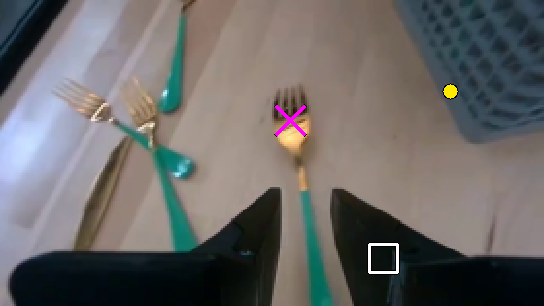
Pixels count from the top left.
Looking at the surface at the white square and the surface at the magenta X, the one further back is the surface at the magenta X.
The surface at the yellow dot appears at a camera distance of 18.6 cm.
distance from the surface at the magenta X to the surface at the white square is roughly 14.6 cm
